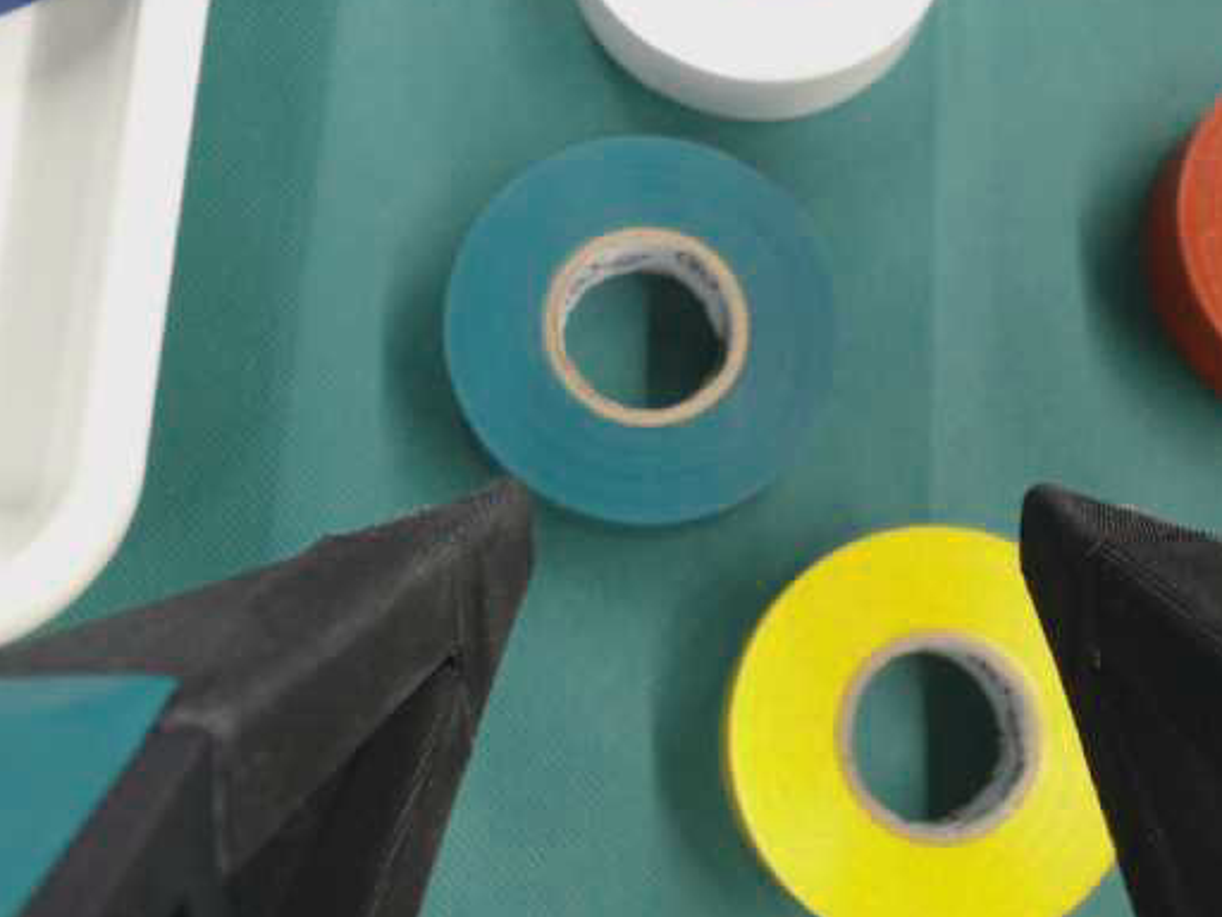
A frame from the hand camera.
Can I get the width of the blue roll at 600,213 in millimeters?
Approximately 69 millimetres.
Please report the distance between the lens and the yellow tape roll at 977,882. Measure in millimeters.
Looks like 261 millimetres.
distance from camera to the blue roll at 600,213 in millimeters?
It's 277 millimetres away.
